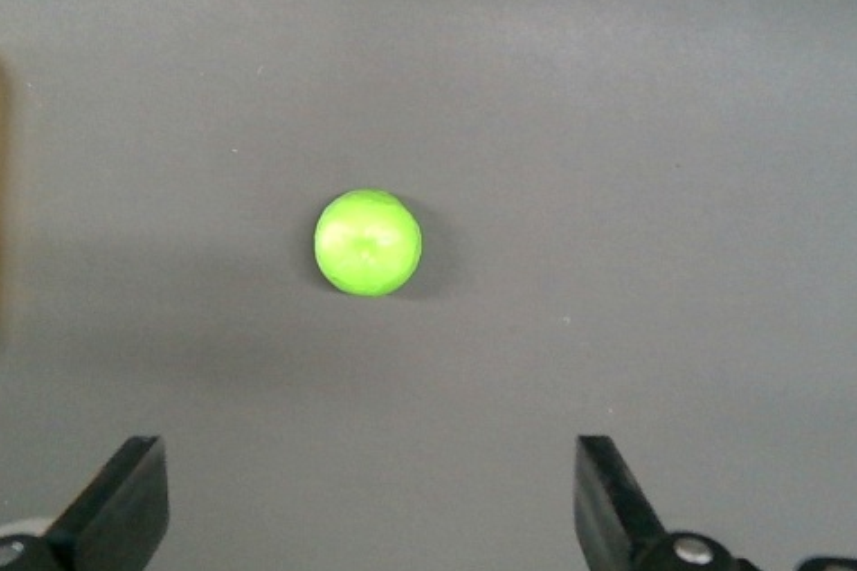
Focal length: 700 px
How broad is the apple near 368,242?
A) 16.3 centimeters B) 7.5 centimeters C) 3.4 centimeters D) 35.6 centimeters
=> B
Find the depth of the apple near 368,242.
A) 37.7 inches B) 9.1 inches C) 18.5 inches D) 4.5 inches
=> C
